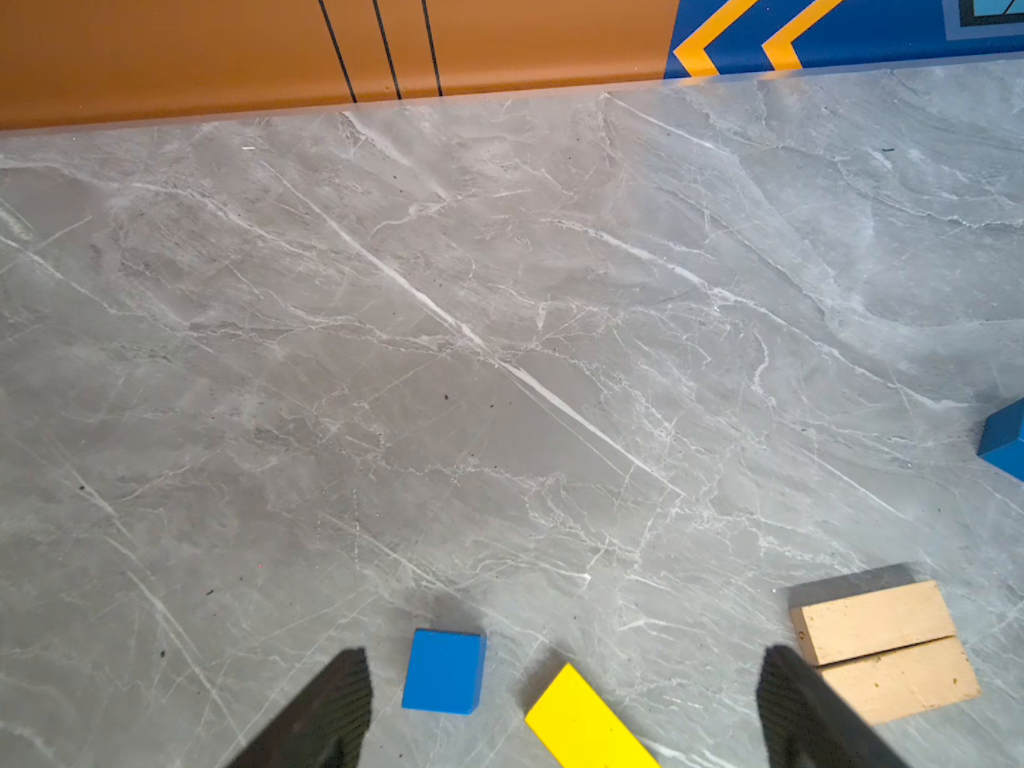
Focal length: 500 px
Input: Not the length, the width: how wide is the dark blue cube in centimeters? Answer in a sentence.
Output: The span of the dark blue cube from edge to edge is 3.3cm.
Input: What's the range from the camera to the dark blue cube in centimeters? Answer in a sentence.
Output: Measured from the camera, the dark blue cube is 22.0cm away.
Input: What is the depth value of the yellow bar in centimeters? Answer in a sentence.
Output: The depth of the yellow bar is 22.2cm.
